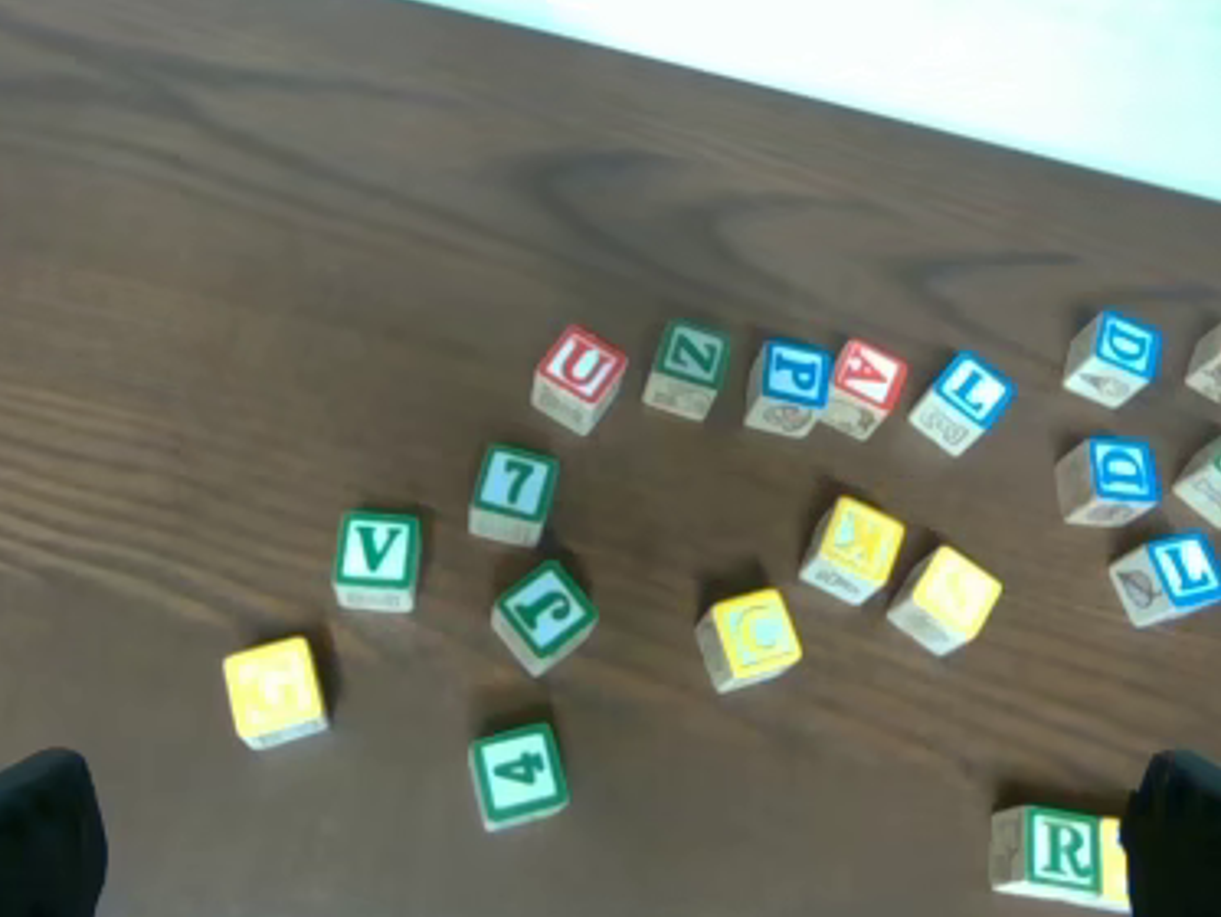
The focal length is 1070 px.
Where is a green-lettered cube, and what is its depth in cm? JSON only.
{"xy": [515, 761], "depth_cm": 38.6}
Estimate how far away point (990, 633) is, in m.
0.465
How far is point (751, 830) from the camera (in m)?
0.416
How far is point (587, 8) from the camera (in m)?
0.563
